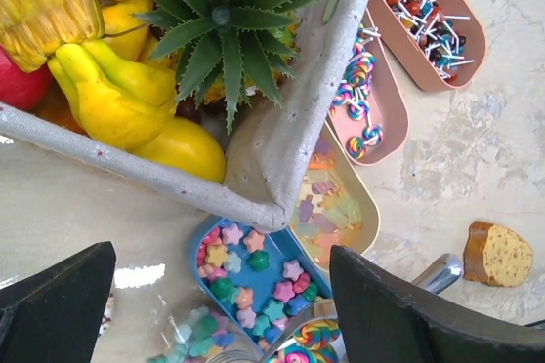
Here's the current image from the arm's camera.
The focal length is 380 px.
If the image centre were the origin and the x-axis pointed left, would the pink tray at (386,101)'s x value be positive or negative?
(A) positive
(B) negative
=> (B) negative
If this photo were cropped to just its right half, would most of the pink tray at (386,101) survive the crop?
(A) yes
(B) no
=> (A) yes
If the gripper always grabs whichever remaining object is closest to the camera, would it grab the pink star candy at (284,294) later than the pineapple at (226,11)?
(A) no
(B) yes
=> (B) yes
